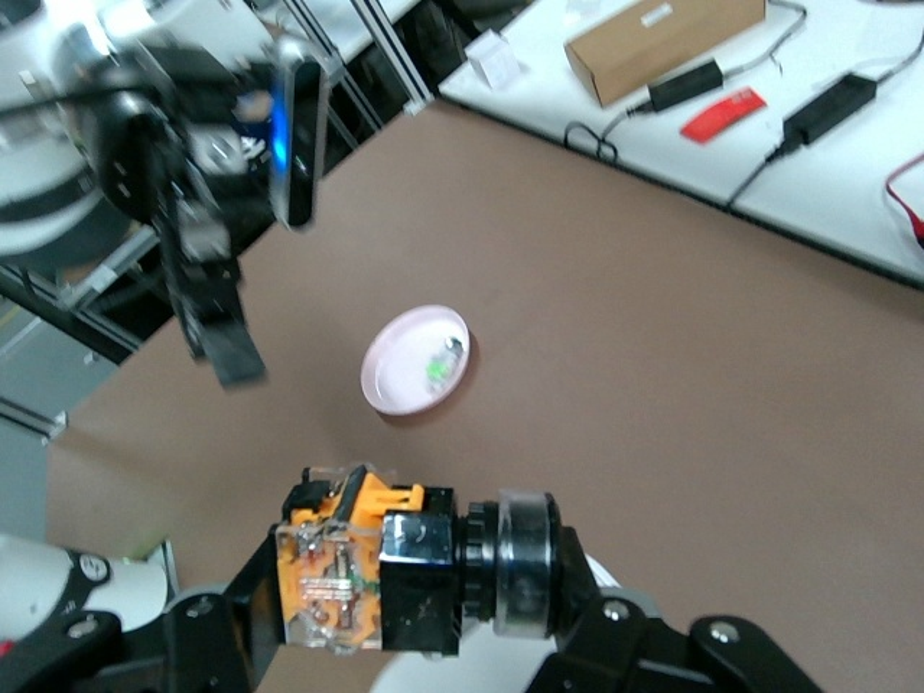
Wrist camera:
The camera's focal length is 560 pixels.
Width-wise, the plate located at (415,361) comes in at 7.1 inches.
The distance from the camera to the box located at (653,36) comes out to 35.7 inches.
